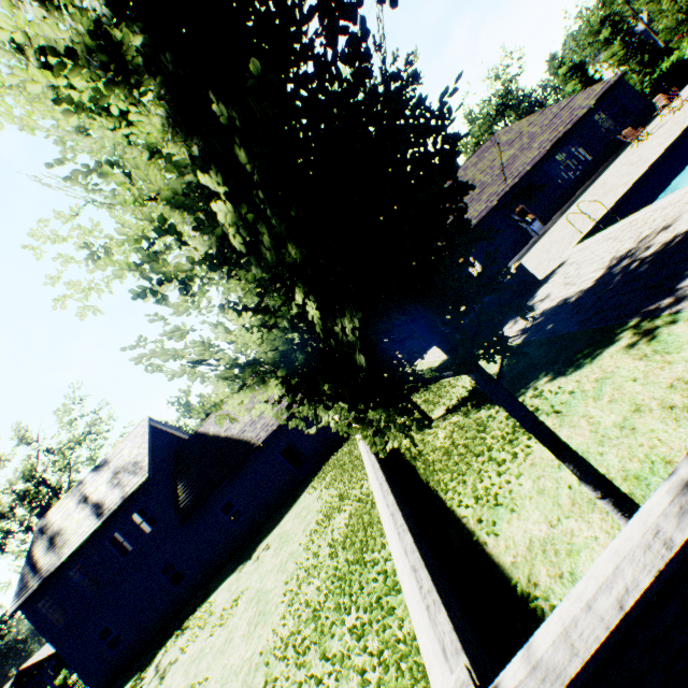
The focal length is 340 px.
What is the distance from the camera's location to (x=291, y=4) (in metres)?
2.19

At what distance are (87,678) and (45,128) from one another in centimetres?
3022

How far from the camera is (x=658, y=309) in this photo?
554 cm

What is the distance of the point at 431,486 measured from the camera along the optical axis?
694 centimetres

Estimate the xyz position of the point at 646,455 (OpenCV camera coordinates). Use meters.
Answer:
(3.23, 1.19, 3.67)

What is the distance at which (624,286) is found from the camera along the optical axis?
280 inches

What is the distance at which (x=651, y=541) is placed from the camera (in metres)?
2.15

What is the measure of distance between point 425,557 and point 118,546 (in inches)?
951

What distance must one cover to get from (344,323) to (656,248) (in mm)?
8387

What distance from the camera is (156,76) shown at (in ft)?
7.16

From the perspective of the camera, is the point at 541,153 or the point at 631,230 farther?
the point at 541,153

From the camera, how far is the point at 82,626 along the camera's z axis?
20.5 m

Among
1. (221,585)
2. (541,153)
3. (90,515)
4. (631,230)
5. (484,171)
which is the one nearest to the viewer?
(631,230)

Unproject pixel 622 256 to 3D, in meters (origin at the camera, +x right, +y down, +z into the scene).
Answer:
(6.80, -2.14, 8.39)

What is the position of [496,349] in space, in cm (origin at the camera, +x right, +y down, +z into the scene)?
(119, 5, 269)

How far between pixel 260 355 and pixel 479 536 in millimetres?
4236

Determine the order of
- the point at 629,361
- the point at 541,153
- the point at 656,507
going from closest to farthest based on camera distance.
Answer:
the point at 656,507, the point at 629,361, the point at 541,153

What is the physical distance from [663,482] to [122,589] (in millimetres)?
27707

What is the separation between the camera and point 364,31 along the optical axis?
1919 millimetres

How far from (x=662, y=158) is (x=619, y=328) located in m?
12.4

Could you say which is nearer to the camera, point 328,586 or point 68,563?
point 328,586

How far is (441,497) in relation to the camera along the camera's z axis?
6301 millimetres

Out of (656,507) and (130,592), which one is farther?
(130,592)
